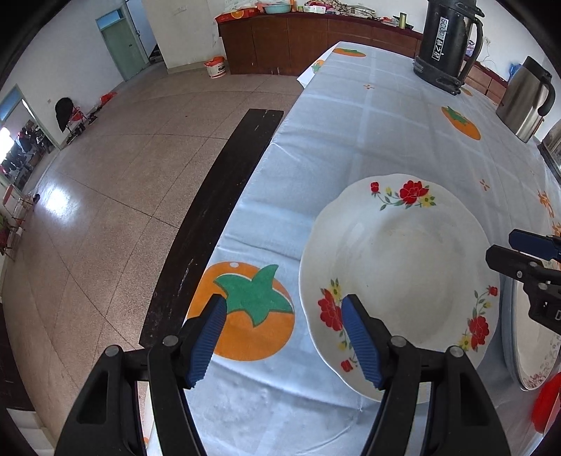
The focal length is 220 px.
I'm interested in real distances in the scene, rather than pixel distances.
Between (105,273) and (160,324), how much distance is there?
1111mm

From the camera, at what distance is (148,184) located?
1.39m

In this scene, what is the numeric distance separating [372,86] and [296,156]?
0.24 m

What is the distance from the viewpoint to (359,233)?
0.16 meters

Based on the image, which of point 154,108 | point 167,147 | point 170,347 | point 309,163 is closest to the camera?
point 170,347

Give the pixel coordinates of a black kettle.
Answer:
(445, 42)

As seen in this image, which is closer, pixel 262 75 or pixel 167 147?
pixel 167 147

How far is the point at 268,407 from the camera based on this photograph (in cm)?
12.6

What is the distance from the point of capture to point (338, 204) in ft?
0.50

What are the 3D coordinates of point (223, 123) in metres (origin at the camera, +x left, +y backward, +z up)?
(0.500, -1.576, 0.995)

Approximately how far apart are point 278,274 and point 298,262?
0.73 inches

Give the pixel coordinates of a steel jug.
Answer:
(526,98)

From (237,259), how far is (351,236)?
0.09 meters

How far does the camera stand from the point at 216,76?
2070 millimetres

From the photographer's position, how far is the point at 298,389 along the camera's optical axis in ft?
0.43

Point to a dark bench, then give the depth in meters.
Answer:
(217,218), 0.596 meters

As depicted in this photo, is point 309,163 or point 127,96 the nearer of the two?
point 309,163

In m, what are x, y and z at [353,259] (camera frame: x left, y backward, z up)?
(-0.054, -0.159, -0.014)

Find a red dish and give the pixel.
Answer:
[547,400]

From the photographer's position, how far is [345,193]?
15.6 cm

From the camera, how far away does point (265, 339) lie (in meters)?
0.15
